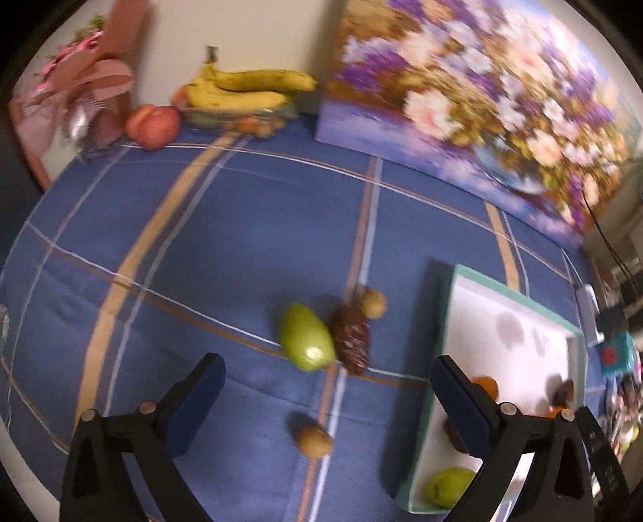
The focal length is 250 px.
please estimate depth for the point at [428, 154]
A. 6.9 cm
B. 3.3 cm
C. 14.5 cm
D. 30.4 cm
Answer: D
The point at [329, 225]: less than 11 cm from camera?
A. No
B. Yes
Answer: A
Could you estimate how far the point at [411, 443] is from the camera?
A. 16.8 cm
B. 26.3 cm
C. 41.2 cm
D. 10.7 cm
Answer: A
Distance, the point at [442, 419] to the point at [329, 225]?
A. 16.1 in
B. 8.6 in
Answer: B
